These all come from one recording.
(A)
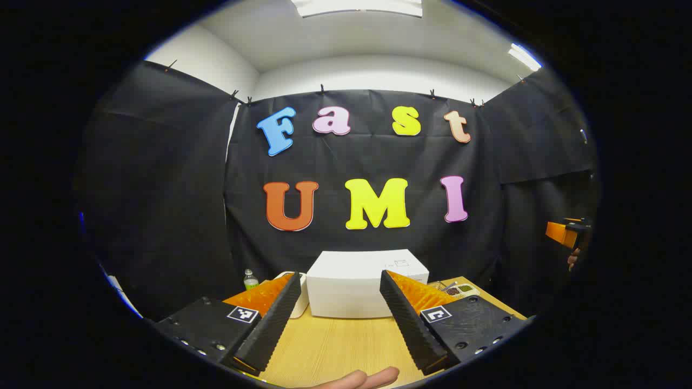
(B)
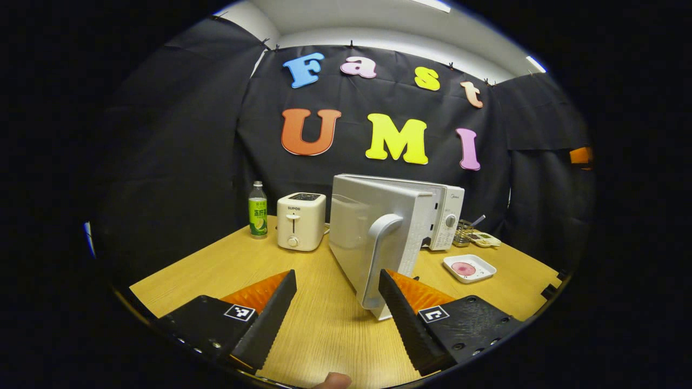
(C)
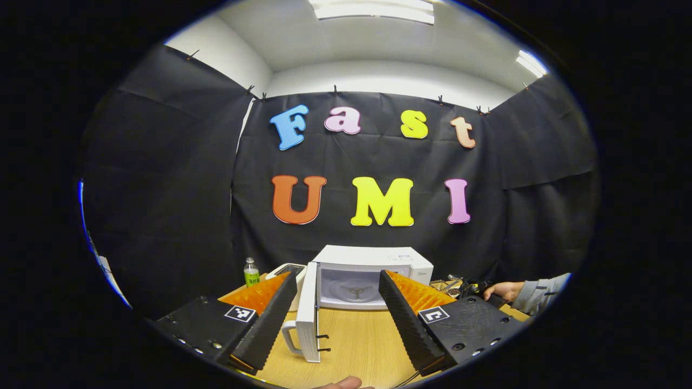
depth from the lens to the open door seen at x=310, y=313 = 226 millimetres.
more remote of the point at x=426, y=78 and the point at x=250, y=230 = The point at x=426, y=78.
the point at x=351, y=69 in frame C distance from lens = 1228 millimetres.
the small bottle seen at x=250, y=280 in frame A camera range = 518 millimetres.
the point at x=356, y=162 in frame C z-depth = 957 millimetres.
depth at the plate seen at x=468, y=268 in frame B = 374 millimetres.
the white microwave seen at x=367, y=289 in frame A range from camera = 463 millimetres.
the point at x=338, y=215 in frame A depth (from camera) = 900 millimetres.
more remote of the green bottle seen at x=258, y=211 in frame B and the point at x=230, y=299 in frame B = The green bottle seen at x=258, y=211 in frame B.
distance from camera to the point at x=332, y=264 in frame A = 607 millimetres.
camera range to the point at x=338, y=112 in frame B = 814 millimetres.
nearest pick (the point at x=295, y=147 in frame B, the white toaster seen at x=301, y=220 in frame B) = The white toaster seen at x=301, y=220 in frame B.
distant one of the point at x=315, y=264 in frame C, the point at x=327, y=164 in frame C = The point at x=327, y=164 in frame C.
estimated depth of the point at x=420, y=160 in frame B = 860 millimetres.
